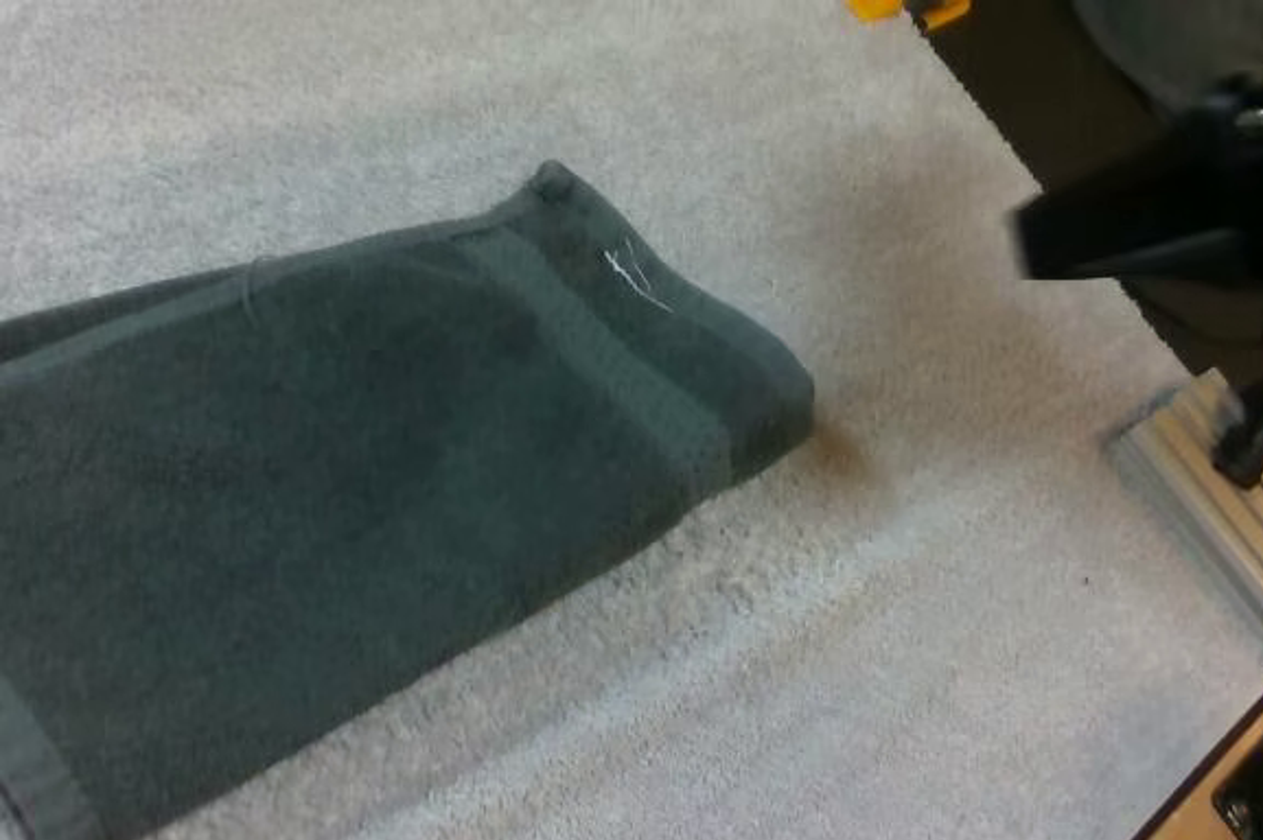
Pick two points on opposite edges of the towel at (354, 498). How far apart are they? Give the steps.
Real size ≈ 13.8 cm
Opposite edges: (222, 270), (448, 660)
Size in pixels = √((448 - 222)² + (660 - 270)²) = 451 px
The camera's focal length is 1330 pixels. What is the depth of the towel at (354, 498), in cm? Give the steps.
Distance from the camera = focal length · real size / size in pixels = 1330 · 13.8 / 451 = 40.7 cm
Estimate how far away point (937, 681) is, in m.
0.48
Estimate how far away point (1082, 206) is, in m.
0.40
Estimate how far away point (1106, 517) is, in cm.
57.0
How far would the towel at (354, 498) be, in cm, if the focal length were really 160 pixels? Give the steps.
Distance from the camera = focal length · real size / size in pixels = 160 · 13.8 / 451 = 4.9 cm
